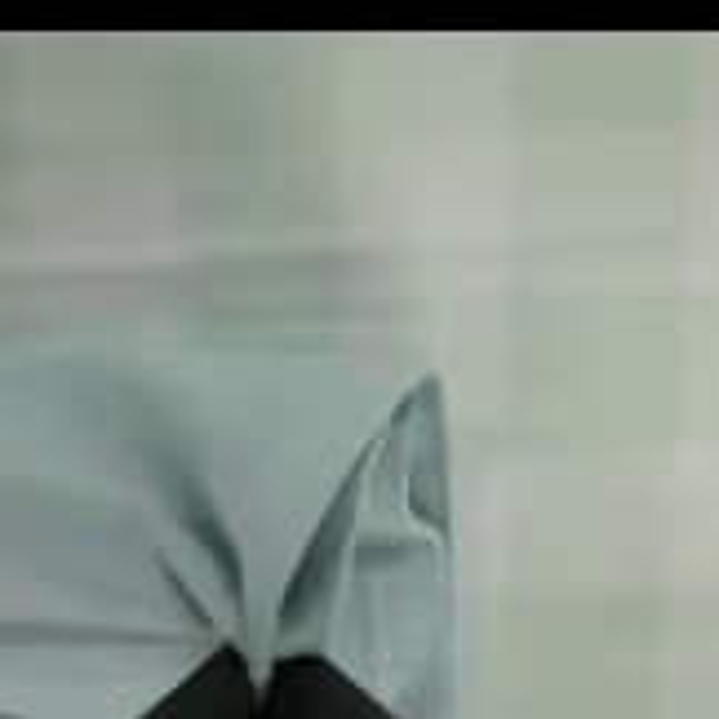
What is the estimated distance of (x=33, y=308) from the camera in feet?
0.851

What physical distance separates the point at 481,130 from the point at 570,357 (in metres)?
0.058

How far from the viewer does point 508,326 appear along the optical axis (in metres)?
0.254

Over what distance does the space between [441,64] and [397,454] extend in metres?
0.093

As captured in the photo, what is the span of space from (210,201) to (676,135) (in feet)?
0.357

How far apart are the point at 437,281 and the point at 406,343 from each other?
0.017 m

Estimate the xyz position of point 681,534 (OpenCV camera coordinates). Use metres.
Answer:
(0.079, 0.044, 0.259)

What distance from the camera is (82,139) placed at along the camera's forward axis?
0.254 meters

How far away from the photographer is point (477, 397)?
0.841 feet

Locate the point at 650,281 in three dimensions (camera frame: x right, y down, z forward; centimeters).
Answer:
(6.8, -1.8, 25.1)

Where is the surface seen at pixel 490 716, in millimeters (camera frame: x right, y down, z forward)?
(35, 95, 267)

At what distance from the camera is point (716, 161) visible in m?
0.246

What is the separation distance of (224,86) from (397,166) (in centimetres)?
4.6

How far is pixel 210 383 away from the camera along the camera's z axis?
0.258 m

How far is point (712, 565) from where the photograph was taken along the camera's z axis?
0.259 meters

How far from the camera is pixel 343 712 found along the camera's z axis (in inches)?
5.86

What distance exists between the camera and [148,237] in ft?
0.840

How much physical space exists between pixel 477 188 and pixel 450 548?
8.9 cm
